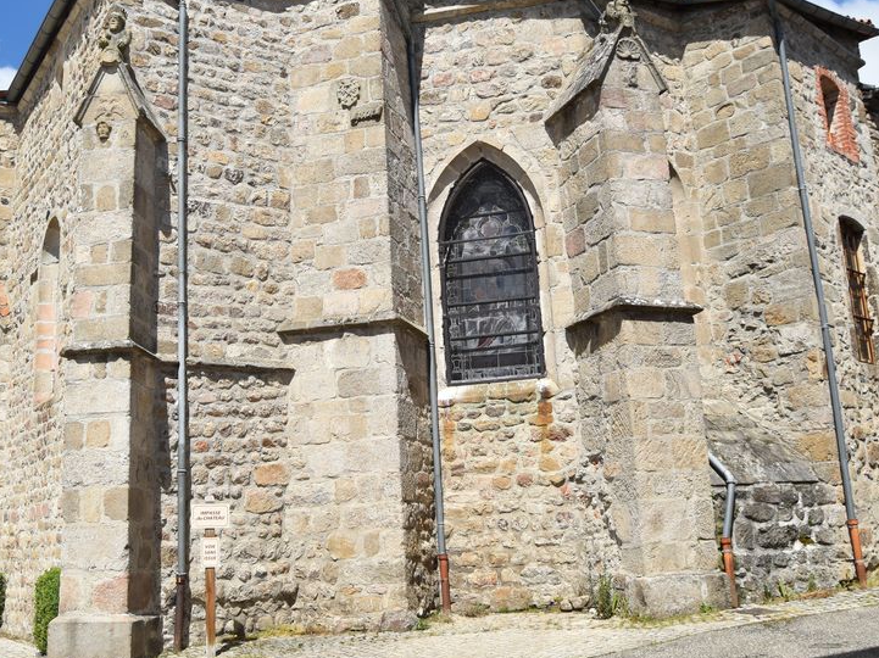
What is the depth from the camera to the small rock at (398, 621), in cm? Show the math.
Edge pixels: (379, 621), (419, 621)
Physical size across the line of sight: about 37.6 cm
Size in pixels = 419 - 379 = 40 px
Focal length: about 950 px
Depth = focal length * physical size / size in pixels = 950 * 37.6 / 40 = 893.0 cm
